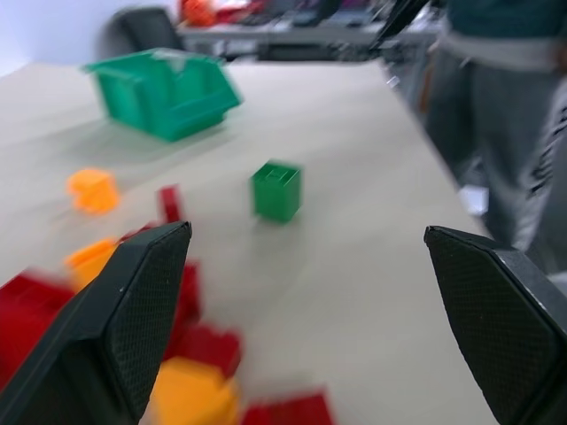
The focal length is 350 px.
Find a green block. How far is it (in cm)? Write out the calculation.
Position in the image: (276, 183)
Endpoints: (276, 163), (276, 220)
Size in pixels = 220 − 163 = 57 px
Real size ≈ 5.0 cm
Distance = focal length × real size ÷ size in pixels = 350 × 5.0 ÷ 57 = 30.7 cm
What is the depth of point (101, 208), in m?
0.312
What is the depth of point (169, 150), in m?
0.423
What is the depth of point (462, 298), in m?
0.082
